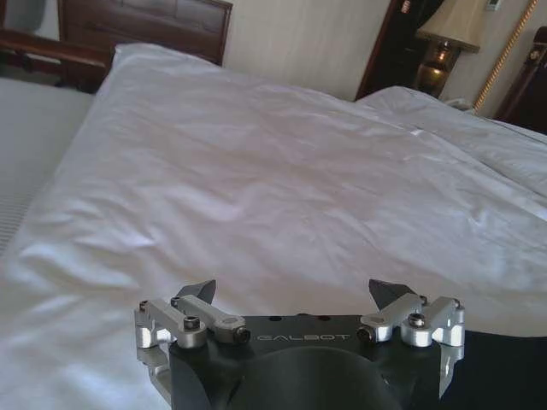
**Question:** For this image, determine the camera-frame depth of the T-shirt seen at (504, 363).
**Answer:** 28.8 centimetres

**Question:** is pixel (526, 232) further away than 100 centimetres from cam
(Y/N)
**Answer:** N

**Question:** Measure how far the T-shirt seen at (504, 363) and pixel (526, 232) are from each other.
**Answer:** 46.0 centimetres

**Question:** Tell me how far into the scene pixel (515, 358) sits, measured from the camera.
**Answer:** 29.6 centimetres

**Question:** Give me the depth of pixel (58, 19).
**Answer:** 229.6 centimetres

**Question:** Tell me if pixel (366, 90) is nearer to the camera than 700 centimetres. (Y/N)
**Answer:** Y

